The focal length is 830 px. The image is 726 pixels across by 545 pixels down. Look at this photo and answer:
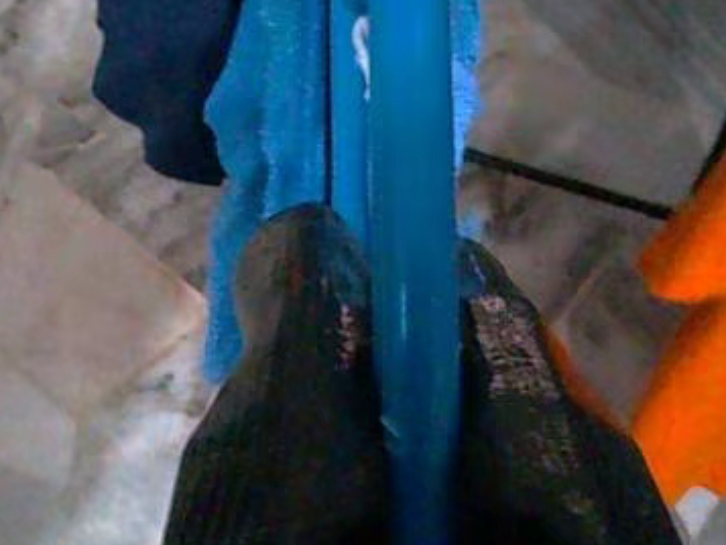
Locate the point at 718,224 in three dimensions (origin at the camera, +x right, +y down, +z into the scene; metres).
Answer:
(0.186, -0.025, 0.443)

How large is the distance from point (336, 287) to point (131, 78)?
0.359m

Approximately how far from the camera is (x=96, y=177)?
3.469 feet

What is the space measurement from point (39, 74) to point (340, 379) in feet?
4.037

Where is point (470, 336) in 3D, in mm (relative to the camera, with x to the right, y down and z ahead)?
(9, 5, 70)

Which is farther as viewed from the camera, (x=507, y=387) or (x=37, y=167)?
(x=37, y=167)

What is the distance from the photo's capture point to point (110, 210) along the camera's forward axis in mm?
1027

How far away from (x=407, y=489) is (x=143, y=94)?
37.3 cm

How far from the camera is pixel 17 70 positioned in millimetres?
1163

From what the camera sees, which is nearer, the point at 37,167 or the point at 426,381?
the point at 426,381

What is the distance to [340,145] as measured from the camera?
0.112 meters

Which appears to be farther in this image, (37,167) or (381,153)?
(37,167)

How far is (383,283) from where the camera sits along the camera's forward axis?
0.219 ft

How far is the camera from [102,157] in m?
1.080

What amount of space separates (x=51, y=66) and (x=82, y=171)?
0.228 meters

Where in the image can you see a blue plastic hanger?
(405, 80)

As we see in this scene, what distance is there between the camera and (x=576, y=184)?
3.747 feet

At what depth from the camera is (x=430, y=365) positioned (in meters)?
0.064
